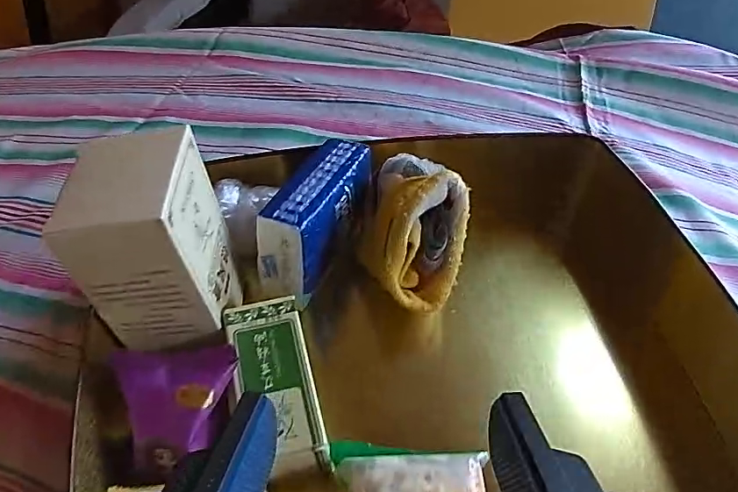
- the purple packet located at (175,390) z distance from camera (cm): 18.4
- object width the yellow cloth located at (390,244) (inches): 1.8
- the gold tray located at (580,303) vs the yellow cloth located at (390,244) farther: gold tray
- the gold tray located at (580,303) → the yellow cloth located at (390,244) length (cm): 11.6
